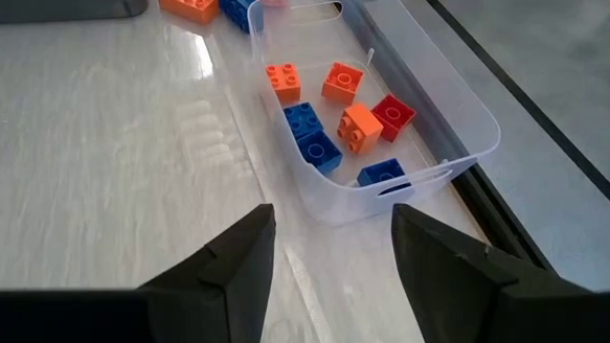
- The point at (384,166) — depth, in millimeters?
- 280 mm
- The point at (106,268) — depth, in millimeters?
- 240 mm
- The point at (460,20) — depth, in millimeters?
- 1953 mm
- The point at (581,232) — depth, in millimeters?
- 1314 mm
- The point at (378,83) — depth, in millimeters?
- 364 mm
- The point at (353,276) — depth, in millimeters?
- 257 mm
